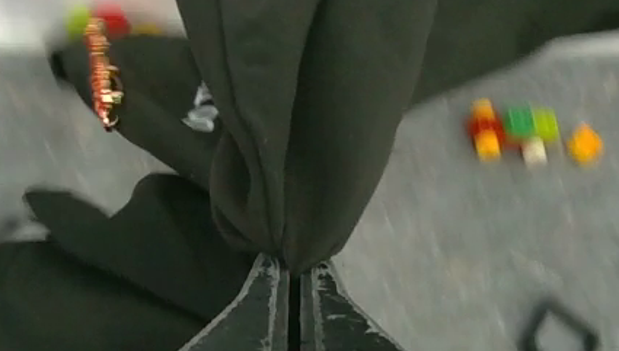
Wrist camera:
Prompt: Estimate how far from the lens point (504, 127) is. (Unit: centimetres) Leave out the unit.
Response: 76.7

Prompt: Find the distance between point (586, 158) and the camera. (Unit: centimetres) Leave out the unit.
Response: 80.0

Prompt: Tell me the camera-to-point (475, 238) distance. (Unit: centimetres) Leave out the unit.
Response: 71.3

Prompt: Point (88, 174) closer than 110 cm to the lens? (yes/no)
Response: Yes.

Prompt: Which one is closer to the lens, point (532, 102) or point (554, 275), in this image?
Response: point (554, 275)

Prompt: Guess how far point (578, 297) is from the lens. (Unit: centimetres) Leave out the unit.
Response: 70.9

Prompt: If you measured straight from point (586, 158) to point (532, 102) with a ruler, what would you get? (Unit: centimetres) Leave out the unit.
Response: 9.9

